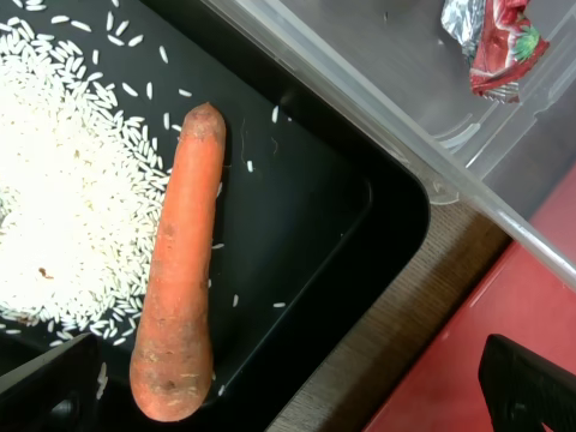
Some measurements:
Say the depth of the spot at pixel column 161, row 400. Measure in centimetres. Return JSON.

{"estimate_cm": 17.3}

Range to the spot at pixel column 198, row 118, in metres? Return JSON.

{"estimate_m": 0.159}

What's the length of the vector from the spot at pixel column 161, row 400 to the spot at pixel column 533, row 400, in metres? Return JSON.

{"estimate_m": 0.151}

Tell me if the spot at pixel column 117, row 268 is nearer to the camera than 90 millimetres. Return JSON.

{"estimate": false}

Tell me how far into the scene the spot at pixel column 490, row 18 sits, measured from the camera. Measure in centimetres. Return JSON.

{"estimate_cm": 16.1}

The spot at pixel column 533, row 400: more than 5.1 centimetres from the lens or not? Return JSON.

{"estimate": true}

